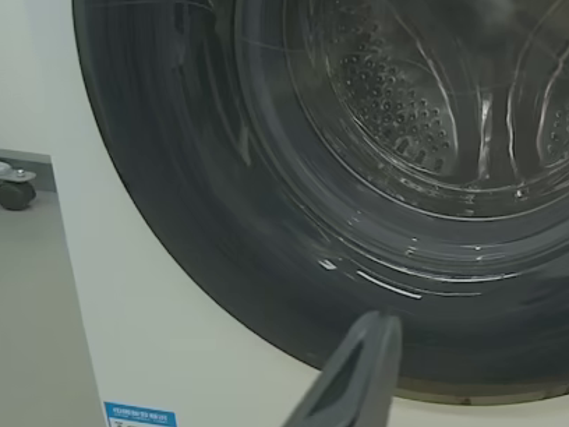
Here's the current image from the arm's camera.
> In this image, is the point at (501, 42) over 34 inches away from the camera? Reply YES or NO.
NO.
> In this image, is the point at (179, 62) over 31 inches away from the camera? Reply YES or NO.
NO.
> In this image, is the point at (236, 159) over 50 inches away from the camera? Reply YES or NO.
NO.
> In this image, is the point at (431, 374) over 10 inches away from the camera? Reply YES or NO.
YES.
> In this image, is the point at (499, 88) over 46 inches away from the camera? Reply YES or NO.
NO.
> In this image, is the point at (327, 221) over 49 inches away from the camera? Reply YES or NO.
NO.
